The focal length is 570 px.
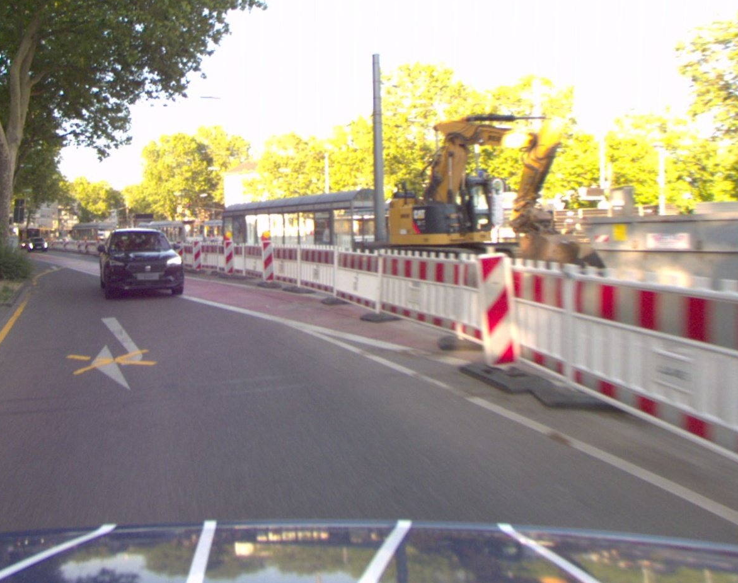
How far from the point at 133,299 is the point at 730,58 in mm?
35599

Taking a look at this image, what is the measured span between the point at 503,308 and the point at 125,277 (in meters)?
8.77

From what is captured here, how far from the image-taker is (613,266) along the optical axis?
46.4 ft

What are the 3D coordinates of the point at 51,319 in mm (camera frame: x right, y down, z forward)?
(-6204, 620, 10177)

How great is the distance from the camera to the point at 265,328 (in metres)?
9.29

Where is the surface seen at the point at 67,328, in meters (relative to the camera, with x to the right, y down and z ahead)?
(-5.30, 0.72, 9.24)

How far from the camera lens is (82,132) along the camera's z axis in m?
29.9

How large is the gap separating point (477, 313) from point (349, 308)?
16.4 ft

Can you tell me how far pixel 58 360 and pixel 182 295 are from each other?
6095 mm

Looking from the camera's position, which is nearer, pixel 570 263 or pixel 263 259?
pixel 263 259

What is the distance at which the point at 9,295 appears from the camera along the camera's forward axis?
1257 centimetres

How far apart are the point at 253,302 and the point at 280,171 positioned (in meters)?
68.5

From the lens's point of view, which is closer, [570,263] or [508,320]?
[508,320]

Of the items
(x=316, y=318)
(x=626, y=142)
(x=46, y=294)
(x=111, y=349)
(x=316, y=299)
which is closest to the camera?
(x=111, y=349)

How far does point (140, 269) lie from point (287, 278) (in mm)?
3679

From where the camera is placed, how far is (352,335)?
8.82m

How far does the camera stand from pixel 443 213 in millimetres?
16755

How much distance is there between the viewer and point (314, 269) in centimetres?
1246

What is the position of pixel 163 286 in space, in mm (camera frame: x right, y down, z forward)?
(-4619, -65, 12208)

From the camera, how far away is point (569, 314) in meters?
5.21

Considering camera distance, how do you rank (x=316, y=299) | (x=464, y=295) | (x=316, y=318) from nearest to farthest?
1. (x=464, y=295)
2. (x=316, y=318)
3. (x=316, y=299)

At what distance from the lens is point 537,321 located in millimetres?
5642

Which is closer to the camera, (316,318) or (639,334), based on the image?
(639,334)
